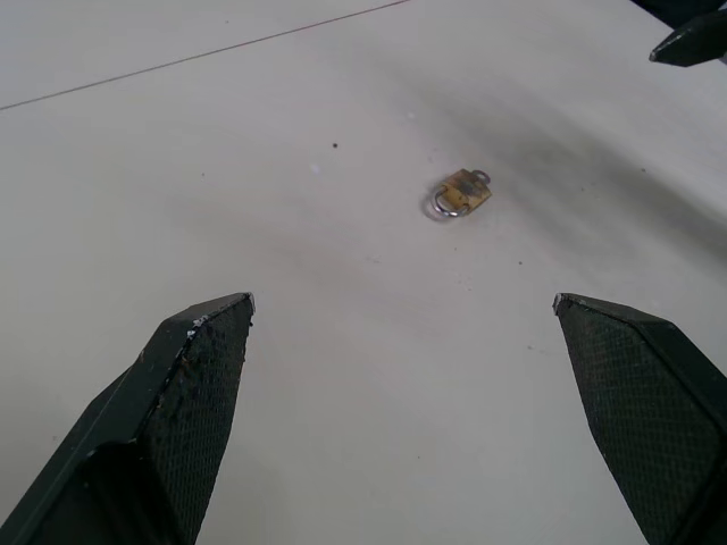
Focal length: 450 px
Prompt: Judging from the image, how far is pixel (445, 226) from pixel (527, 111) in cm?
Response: 13.9 cm

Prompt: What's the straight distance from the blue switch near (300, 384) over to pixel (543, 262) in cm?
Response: Not in view

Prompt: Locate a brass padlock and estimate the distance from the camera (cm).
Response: (462, 194), 23.9 cm

